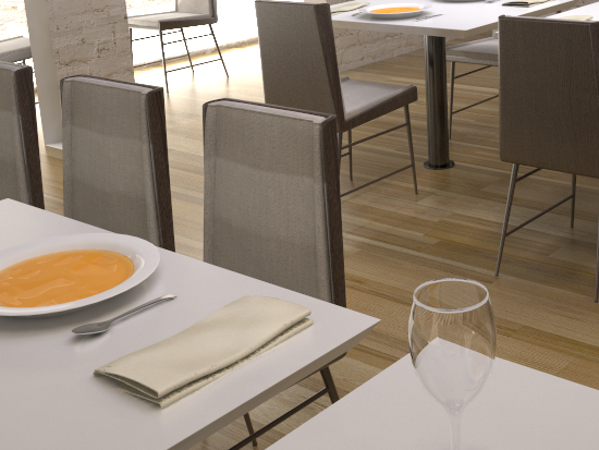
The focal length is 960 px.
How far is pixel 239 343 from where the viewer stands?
1345 mm

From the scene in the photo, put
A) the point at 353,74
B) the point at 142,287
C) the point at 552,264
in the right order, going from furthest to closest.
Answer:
the point at 353,74
the point at 552,264
the point at 142,287

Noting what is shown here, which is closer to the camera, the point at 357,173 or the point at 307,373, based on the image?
the point at 307,373

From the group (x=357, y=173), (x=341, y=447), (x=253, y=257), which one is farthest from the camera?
(x=357, y=173)

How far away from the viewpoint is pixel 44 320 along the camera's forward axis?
150 cm

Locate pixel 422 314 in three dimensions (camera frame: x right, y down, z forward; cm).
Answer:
(12, 8, 92)

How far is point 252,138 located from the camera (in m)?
2.07

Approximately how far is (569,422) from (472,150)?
12.2 ft

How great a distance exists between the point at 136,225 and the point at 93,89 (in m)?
0.36

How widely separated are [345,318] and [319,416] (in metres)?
0.26

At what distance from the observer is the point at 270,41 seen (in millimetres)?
3793

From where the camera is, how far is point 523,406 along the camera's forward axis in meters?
1.16

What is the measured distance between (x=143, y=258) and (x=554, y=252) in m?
2.21

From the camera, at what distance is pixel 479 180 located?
14.1 ft

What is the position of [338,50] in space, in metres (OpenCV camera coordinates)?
(0.27, -1.22, 6.69)

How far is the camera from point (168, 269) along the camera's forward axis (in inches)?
64.9

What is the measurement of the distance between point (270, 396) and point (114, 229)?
128 centimetres

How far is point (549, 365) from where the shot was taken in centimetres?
275

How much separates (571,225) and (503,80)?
852 millimetres

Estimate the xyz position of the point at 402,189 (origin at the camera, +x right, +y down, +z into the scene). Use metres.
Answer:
(0.46, -0.16, 4.28)

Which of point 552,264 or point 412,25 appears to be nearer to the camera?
point 552,264

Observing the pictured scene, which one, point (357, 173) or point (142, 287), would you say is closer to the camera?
point (142, 287)

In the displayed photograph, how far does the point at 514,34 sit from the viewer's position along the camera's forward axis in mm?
2989
